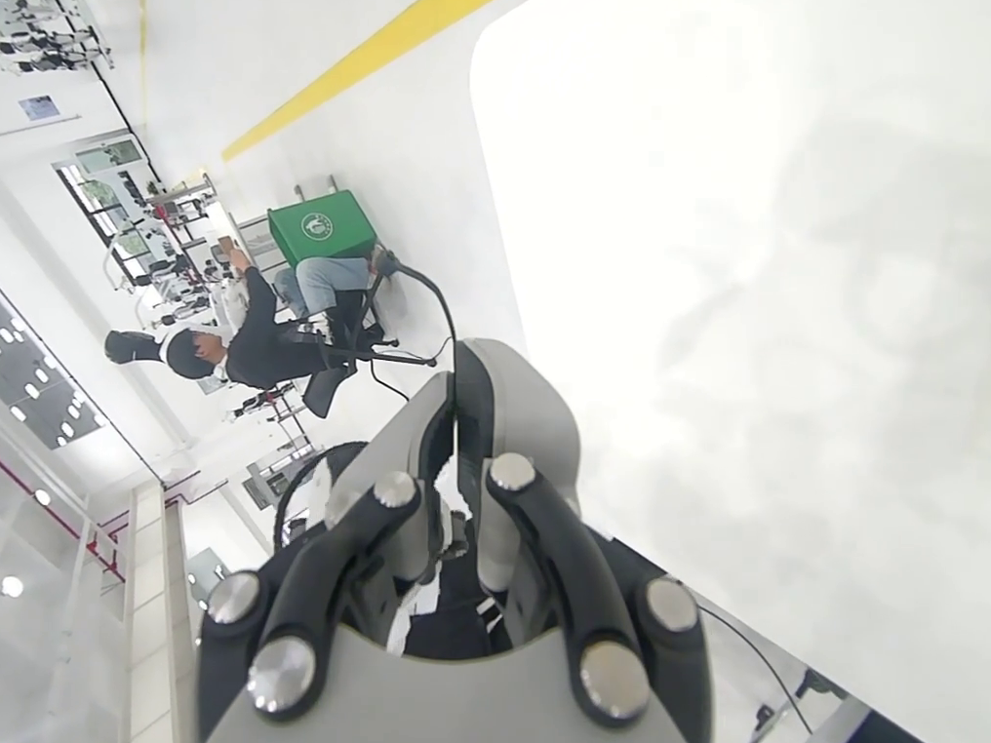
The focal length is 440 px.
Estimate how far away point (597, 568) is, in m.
0.070
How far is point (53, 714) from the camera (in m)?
4.340
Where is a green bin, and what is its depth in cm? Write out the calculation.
Pixel: (325, 227)
Edges: (277, 244), (367, 219)
Span in pixels = sqrt((367 - 277)**2 + (244 - 219)**2) = 93 px
Physical span ~ 47.5 cm
Depth = focal length * physical span / span in pixels = 440 * 47.5 / 93 = 224.7 cm
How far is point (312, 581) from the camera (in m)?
0.070
